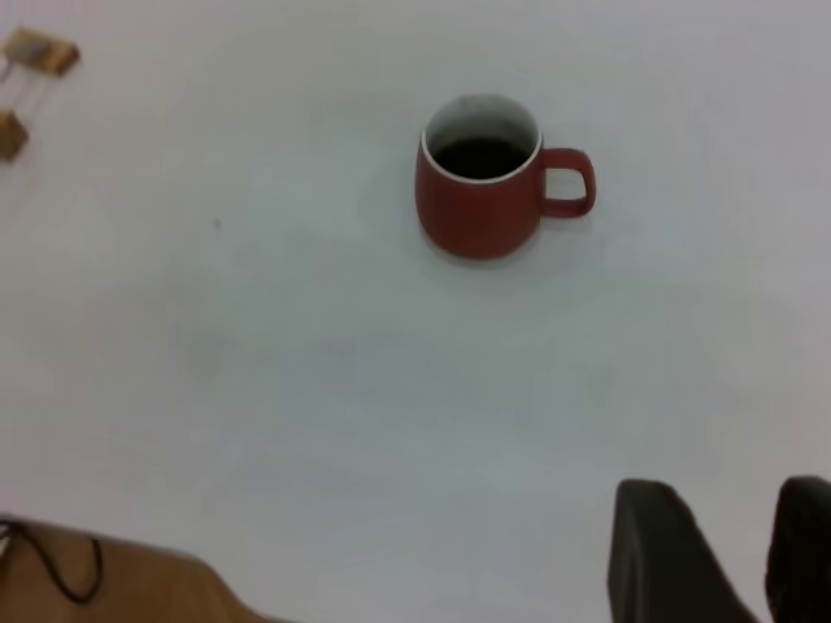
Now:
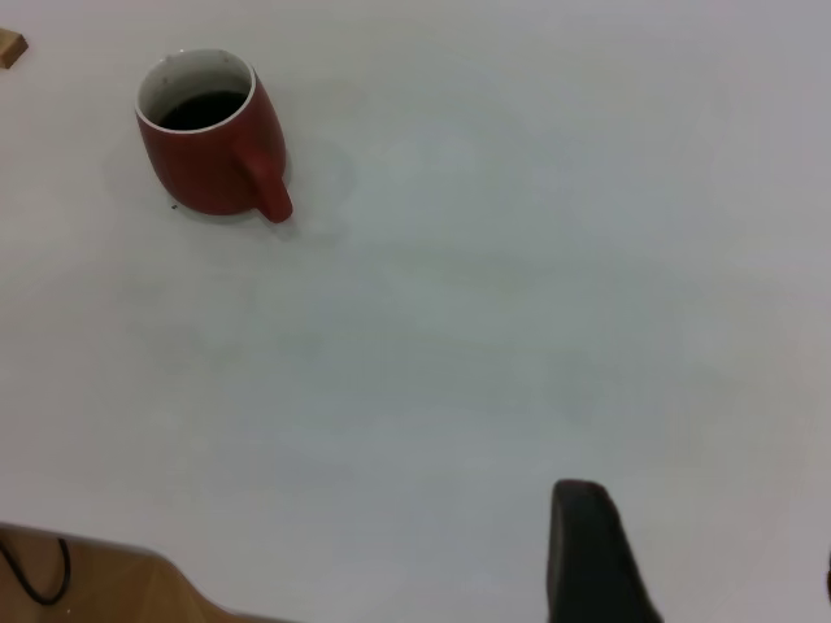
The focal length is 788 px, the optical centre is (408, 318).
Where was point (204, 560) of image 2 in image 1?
[243, 565]
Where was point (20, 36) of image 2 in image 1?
[72, 45]
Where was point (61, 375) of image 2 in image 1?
[108, 381]
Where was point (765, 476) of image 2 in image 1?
hidden
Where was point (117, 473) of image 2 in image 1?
[160, 477]
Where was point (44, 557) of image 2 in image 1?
[78, 558]
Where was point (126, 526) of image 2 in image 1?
[168, 530]
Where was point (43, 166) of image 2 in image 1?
[93, 177]
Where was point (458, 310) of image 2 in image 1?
[495, 326]
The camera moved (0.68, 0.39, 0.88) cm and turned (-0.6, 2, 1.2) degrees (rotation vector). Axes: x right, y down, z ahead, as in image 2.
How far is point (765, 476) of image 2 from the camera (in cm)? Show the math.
Same point in image 1: hidden, so can't triangulate
Estimated depth ≈ 48.6 cm
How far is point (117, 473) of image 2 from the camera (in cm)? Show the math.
Same point in image 1: (160, 477)
Lens distortion: small
Corrected for the turn = (160, 477) rotated by (0.6, -2, -1.2) degrees = (133, 476)
Shift in x = 133 - 117 = 16 px
Pixels from centre = 133 - 408 = -275 px
Depth = (focal length × move right - pixels from centre × move ahead) / shift = (788 × 0.68 - (-275) × 0.88) / 16 = (535.84 - (-242)) / 16 = 777.84 / 16 = 48.6 cm
